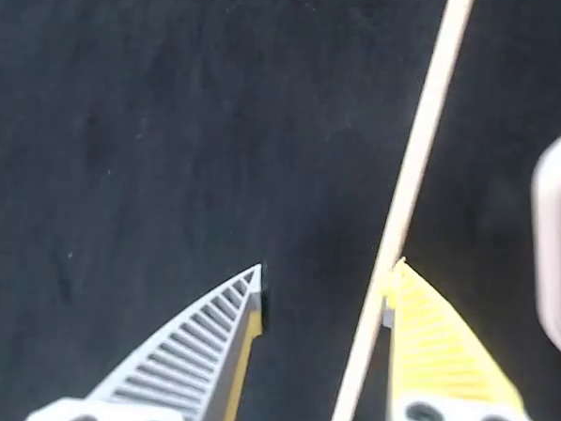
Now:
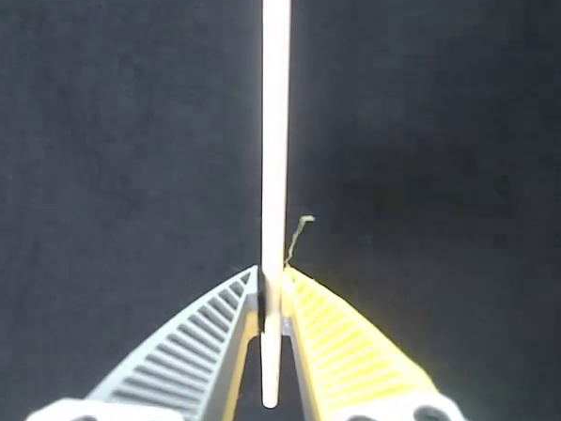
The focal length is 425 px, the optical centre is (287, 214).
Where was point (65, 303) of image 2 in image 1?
out of view
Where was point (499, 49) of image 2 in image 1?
out of view
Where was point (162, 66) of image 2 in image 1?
out of view
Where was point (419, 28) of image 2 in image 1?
out of view
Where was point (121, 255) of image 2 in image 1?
out of view
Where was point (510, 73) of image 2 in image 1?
out of view
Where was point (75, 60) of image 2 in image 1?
out of view
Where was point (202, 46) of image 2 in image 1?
out of view
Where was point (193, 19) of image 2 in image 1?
out of view
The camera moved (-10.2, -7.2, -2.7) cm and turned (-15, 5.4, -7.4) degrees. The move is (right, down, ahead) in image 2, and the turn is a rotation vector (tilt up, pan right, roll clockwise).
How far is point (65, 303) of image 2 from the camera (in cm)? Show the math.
Same point in image 1: out of view, so can't triangulate
Depth by eye ≈ 17.5 cm
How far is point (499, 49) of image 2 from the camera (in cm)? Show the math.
Same point in image 1: out of view, so can't triangulate
Depth by eye ≈ 13.0 cm
